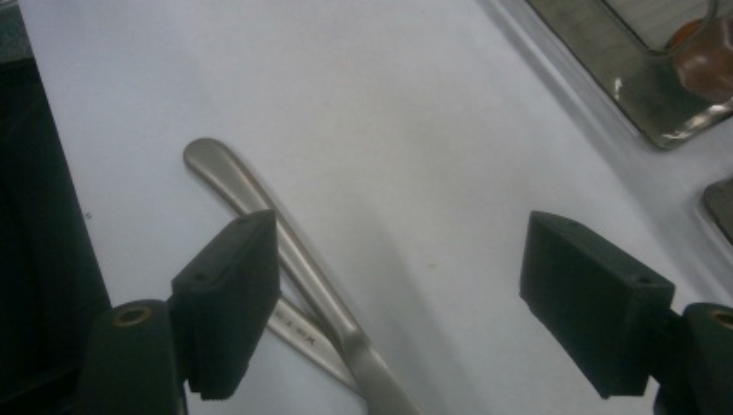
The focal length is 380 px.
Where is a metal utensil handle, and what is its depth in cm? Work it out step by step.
Location: (210, 158)
Edges: (196, 140), (353, 333)
Size in pixels = √((353 − 196)² + (333 − 140)²) = 249 px
Actual size ≈ 10.9 cm
Depth = focal length × actual size ÷ size in pixels = 380 × 10.9 ÷ 249 = 16.6 cm
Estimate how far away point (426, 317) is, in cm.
15.3
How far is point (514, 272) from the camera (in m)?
0.160
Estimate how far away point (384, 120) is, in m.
0.181
